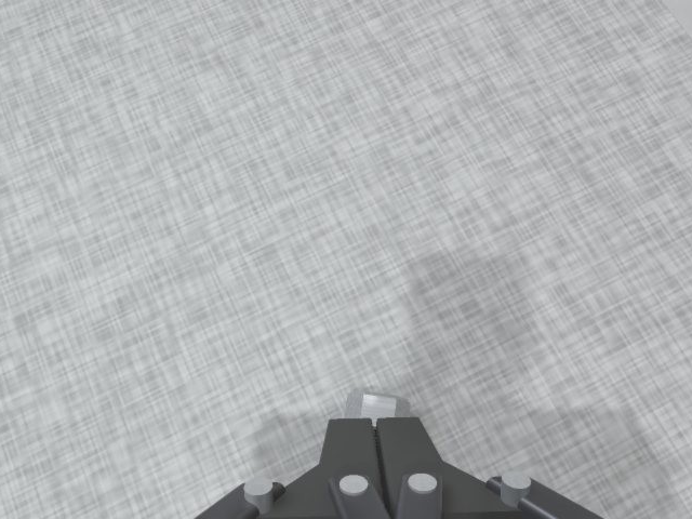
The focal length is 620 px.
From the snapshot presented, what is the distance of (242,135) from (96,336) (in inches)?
3.79

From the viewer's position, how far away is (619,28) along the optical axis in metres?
0.264

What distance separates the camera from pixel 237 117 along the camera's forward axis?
0.255m

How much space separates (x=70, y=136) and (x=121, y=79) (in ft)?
0.105

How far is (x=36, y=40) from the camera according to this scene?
0.267 meters

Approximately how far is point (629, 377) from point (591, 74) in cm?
12.4

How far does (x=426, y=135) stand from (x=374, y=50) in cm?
4.5

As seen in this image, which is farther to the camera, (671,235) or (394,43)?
(394,43)

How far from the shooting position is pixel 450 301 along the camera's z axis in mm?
231

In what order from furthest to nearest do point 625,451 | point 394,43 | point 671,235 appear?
point 394,43 > point 671,235 > point 625,451

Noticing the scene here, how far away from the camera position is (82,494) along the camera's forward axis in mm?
214

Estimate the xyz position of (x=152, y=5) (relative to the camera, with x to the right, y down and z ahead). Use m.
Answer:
(-0.084, -0.111, 0.271)

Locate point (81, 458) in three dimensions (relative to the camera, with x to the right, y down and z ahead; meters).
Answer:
(-0.093, 0.070, 0.217)

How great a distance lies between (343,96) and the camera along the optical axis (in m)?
0.257

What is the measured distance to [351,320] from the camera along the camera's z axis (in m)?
0.230

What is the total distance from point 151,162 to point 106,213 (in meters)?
0.027

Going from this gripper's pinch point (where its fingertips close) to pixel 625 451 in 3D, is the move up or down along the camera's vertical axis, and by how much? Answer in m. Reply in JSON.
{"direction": "down", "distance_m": 0.026}

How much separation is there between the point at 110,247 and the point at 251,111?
78mm

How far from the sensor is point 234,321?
0.755ft

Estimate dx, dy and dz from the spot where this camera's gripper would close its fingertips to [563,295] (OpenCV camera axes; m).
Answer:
(0.075, -0.027, 0.105)

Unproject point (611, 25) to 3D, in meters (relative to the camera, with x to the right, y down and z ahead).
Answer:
(0.112, -0.099, 0.264)

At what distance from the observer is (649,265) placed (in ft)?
0.768

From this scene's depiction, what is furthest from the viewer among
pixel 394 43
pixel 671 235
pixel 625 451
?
pixel 394 43

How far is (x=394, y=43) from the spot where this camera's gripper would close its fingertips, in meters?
0.191

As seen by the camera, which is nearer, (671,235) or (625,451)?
(625,451)
